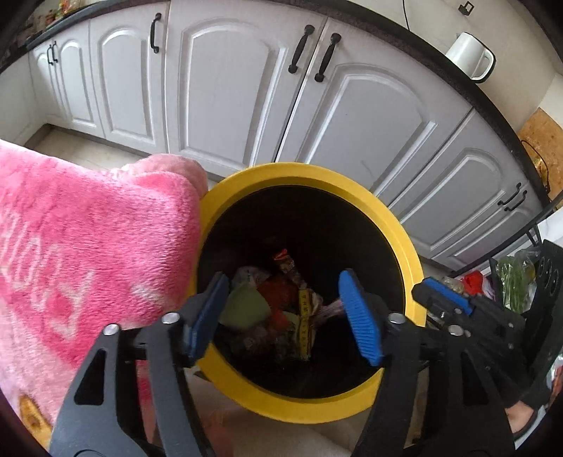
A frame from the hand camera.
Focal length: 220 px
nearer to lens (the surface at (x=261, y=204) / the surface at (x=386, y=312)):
the surface at (x=386, y=312)
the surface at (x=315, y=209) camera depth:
11.4 inches
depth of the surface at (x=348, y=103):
17.0 inches
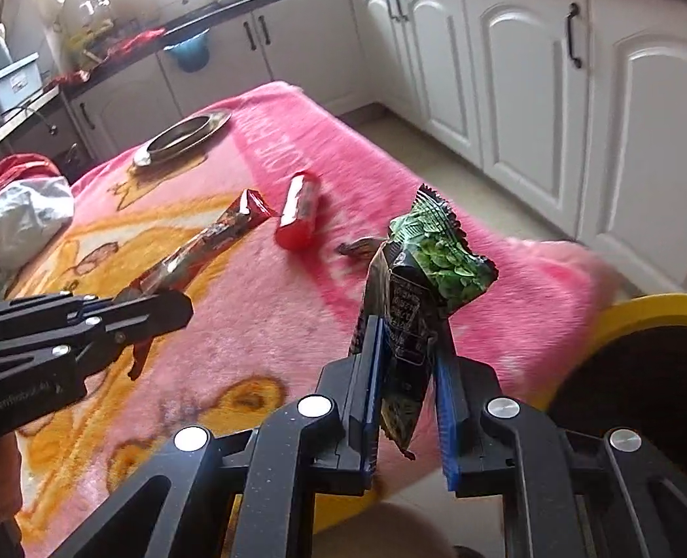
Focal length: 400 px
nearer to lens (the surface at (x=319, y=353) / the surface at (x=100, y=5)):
the surface at (x=319, y=353)
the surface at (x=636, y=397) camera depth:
12.2 inches
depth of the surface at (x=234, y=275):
13.6 inches
